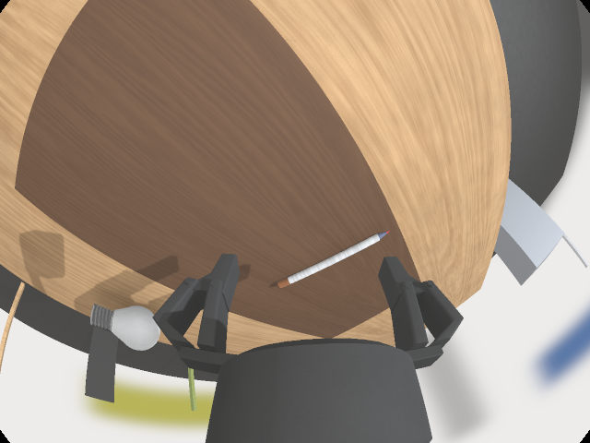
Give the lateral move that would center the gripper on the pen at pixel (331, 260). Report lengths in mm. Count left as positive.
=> -24
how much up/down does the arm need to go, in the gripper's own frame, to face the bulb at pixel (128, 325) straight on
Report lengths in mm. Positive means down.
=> 84
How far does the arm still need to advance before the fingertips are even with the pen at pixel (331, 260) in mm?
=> 61
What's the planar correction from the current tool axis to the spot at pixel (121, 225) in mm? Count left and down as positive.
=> [142, -22]
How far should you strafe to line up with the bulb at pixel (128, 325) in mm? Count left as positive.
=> 180
